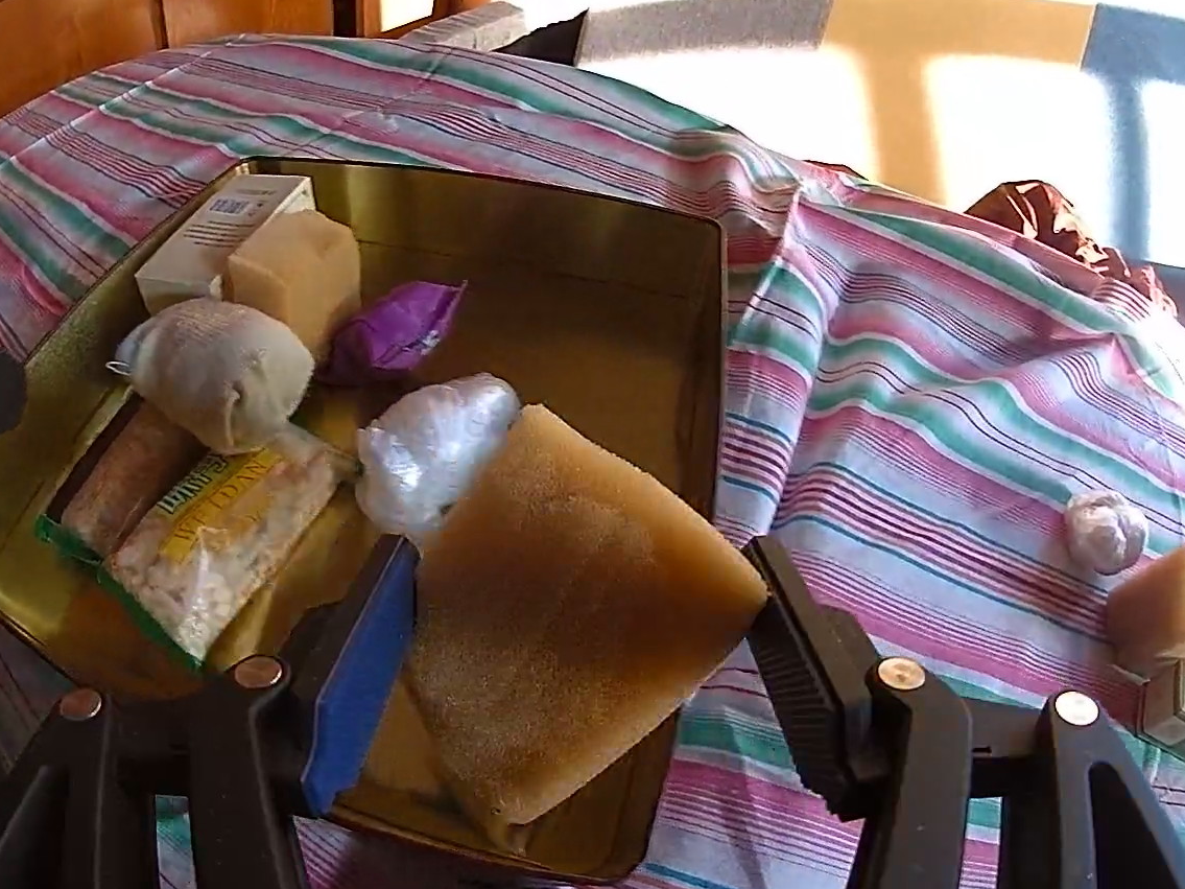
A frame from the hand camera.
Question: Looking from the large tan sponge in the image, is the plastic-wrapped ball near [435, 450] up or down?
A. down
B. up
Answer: B

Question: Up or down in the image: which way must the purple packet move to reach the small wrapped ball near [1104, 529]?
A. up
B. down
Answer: B

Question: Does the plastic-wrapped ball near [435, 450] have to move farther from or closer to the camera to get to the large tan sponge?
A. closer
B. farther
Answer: A

